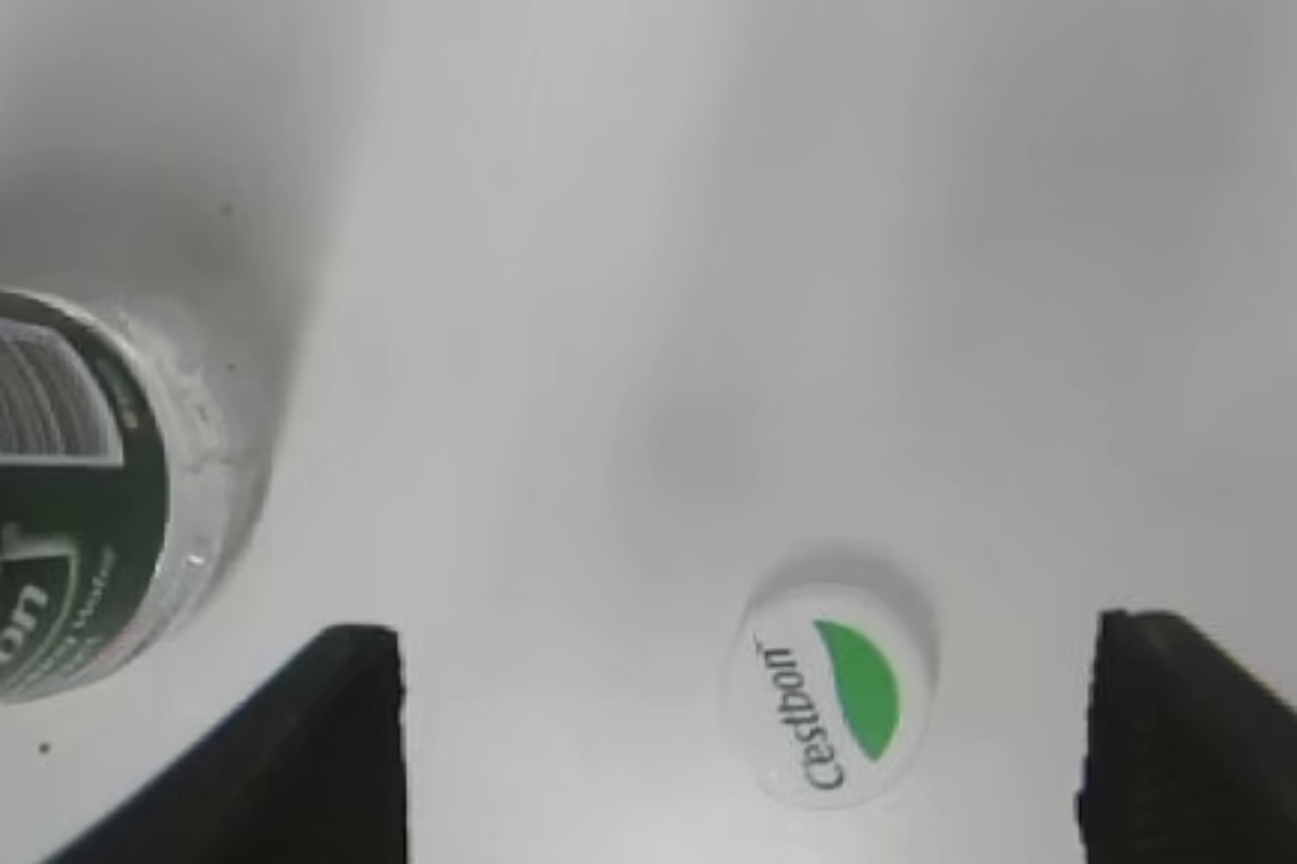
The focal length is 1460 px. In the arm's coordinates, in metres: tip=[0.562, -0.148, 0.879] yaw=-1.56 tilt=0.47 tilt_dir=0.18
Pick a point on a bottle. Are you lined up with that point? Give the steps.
Bottle: at (34, 467)
Where the gripper would land: (793, 610)
Error right in the picture ≈ -0.090 m
Error up in the picture ≈ 0.022 m
Picture right, in the arm's axes = (cos(yaw), sin(yaw)) = (cos(-1.56), sin(-1.56)) = (0.011, -1.000)
Picture up, in the arm's axes = (-sin(yaw), cos(yaw)) = (1.000, 0.011)
Move = error right * picture right + error up * picture up = -0.090 * (0.011, -1.000) + 0.022 * (1.000, 0.011) = (0.021, 0.090) m
Goal = tip + move = (0.562, -0.148) + (0.021, 0.090) = (0.583, -0.058) m
Length of the move = sqrt(0.021^2 + 0.090^2) = 0.092 m
Lined up (within 0.02 m)? 0.092 >= 0.02, so no
